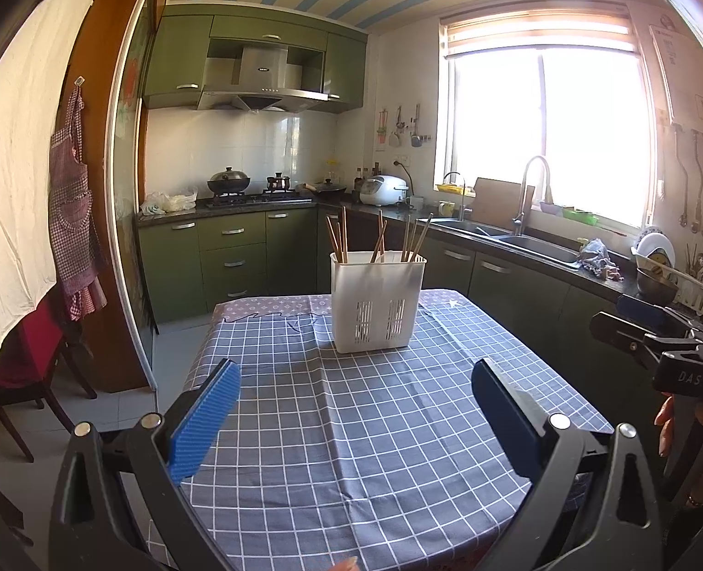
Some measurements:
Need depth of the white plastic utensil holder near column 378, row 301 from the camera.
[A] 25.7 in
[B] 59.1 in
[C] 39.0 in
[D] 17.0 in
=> D
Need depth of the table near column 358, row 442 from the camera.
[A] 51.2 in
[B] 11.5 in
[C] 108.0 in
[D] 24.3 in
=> B
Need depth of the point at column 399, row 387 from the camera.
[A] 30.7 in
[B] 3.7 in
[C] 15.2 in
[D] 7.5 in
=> C
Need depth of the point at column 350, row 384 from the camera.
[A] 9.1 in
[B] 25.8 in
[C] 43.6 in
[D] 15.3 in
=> D
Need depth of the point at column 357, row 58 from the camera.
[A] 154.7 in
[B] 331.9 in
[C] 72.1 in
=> C
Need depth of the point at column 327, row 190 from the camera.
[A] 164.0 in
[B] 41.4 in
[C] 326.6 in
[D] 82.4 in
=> D
